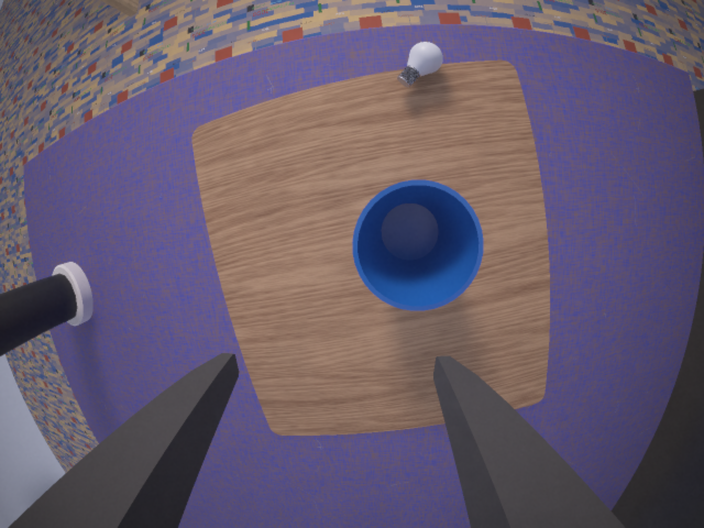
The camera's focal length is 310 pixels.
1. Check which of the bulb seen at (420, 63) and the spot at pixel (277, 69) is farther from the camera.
spot at pixel (277, 69)
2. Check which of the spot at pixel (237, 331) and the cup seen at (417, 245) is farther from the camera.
spot at pixel (237, 331)
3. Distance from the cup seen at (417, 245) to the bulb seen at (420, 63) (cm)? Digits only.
15.0
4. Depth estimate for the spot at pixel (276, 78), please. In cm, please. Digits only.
24.5
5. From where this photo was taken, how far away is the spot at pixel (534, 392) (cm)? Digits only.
27.5
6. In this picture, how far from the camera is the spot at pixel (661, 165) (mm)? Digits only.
209
